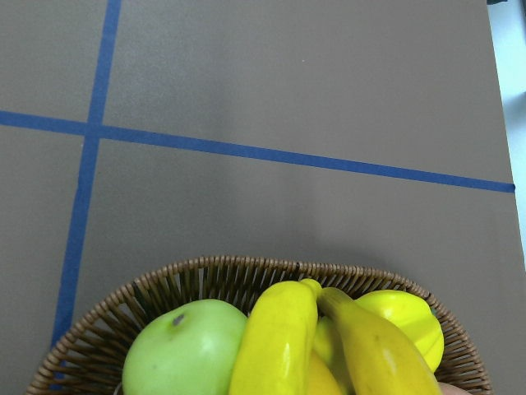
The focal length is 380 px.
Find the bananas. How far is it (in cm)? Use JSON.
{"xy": [279, 337], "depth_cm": 17.3}
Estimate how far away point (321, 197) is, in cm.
31.9
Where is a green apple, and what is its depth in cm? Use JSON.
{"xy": [185, 346], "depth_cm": 19.3}
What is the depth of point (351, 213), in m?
0.325
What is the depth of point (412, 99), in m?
0.375
